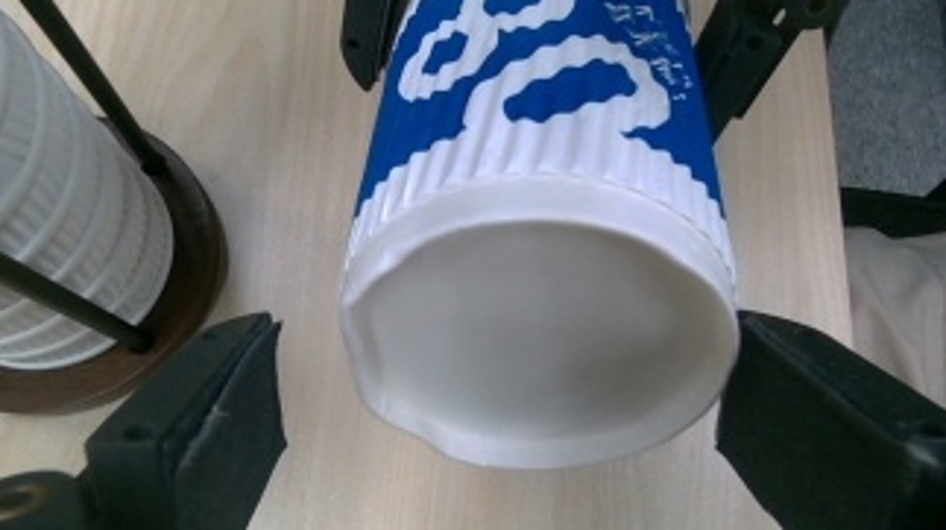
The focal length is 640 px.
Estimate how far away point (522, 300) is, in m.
0.09
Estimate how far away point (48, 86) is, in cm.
14.4
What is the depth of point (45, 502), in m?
0.06
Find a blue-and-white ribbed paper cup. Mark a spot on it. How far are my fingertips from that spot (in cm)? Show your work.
Where the fingertips would meet: pixel (498, 346), depth ≈ 11.2 cm
Blue-and-white ribbed paper cup: pixel (540, 311), depth ≈ 8.8 cm
Forward = object depth - fingertip depth = 8.8 - 11.2 = -2.4 cm
Right of the fingertips ≈ 0.4 cm
Down from the fingertips ≈ -0.6 cm
Straight-line distance = √(forward² + right² + down²) = √((-2.4)² + 0.4² + (-0.6)²) = 2.5 cm
